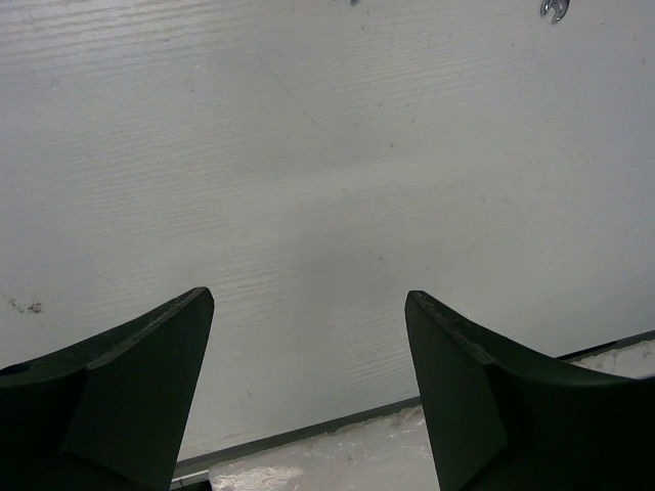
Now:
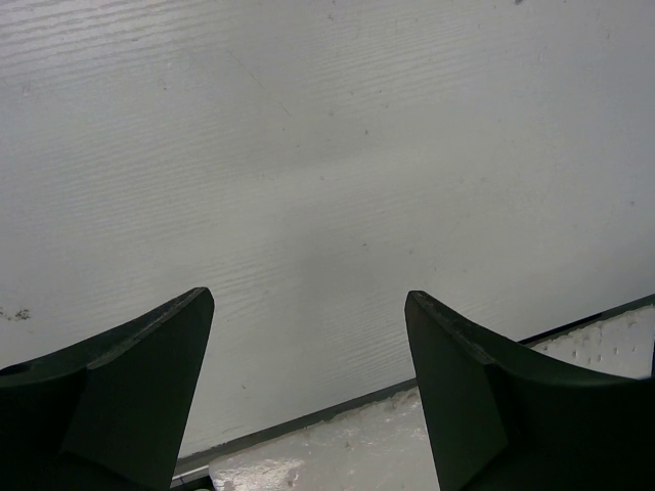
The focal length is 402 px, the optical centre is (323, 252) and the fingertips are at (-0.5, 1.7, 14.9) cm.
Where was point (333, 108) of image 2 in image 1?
[359, 120]
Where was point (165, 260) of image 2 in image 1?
[180, 262]
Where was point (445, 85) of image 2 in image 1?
[475, 102]
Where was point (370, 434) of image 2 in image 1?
[374, 449]
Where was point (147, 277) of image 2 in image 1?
[161, 278]
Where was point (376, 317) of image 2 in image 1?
[387, 332]
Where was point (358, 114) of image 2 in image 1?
[384, 126]
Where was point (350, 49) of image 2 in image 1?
[381, 61]
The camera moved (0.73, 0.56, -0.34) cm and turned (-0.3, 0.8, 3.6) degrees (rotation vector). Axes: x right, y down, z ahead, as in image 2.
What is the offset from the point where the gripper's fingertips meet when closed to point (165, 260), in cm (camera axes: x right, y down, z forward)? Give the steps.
Match in image 1: (180, 262)
Lens distortion: small
With the camera's turn undone = (180, 262) rotated by (0.3, -0.8, -3.6) degrees = (175, 269)
Parallax in x = 175 - 165 = 10 px
Pixels from centre = 175 - 323 = -148 px
Depth = (focal length · move right - pixels from centre · move ahead) / parallax = (402 · 0.73 - (-148) · (-0.34)) / 10 = (293.46 - 50.32) / 10 = 243.14 / 10 = 24.3 cm
Right of the camera = (x - centre x) · depth / focal length = (165 - 323) · 24.3 / 402 = -9.6 cm
Down from the camera = (y - centre y) · depth / focal length = (260 - 252) · 24.3 / 402 = 0.5 cm
Offset = (right, down, depth) - fingertips = (-9.6, 0.5, 24.3) - (-0.5, 1.7, 14.9) = (-9.1, -1.2, 9.4) cm
Between the fingers? no
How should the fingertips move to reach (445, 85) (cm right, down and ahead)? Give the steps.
Match in image 1: (475, 102)
Lens distortion: small
With the camera's turn undone = (475, 102) rotated by (0.3, -0.8, -3.6) degrees = (459, 91)
Parallax in x = 459 - 445 = 14 px
Pixels from centre = 459 - 323 = 136 px
Depth = (focal length · move right - pixels from centre · move ahead) / parallax = (402 · 0.73 - 136 · (-0.34)) / 14 = (293.46 - (-46.24)) / 14 = 339.7 / 14 = 24.3 cm
Right of the camera ≈ 7.5 cm
Down from the camera ≈ -10.2 cm
Offset = (right, down, depth) - fingertips = (7.5, -10.2, 24.3) - (-0.5, 1.7, 14.9) = (8.0, -11.9, 9.4) cm
Between the fingers? no
